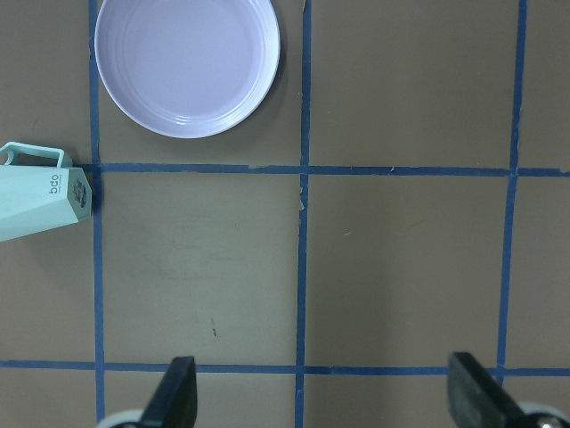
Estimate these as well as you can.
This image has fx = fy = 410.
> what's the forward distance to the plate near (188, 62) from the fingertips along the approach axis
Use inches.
12.9 inches.
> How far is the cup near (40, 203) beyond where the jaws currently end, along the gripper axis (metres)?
0.262 metres.
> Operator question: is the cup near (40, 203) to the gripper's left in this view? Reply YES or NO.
YES.
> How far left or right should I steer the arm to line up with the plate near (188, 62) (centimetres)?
Left: 12.7 centimetres.
